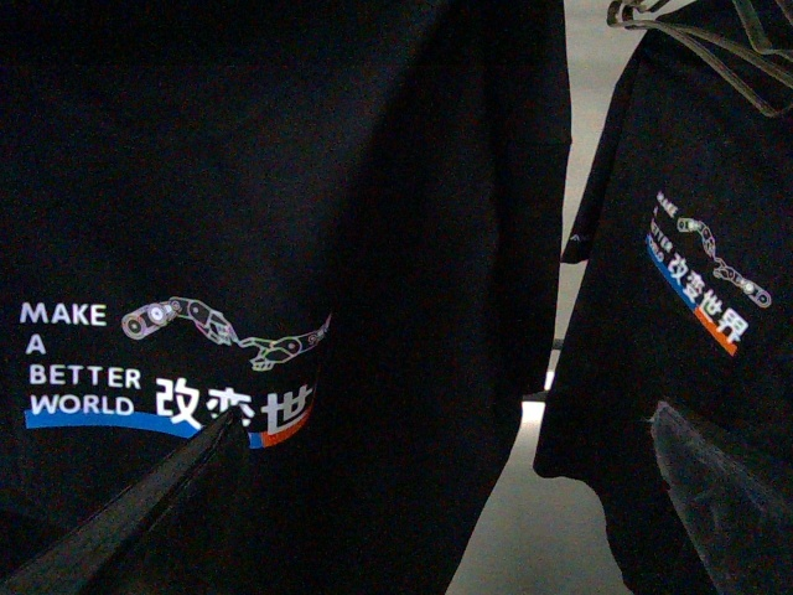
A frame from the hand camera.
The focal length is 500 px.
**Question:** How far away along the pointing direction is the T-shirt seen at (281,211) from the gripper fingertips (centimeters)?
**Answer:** Close to 14.2 cm.

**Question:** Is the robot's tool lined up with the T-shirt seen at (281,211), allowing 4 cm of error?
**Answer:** No.

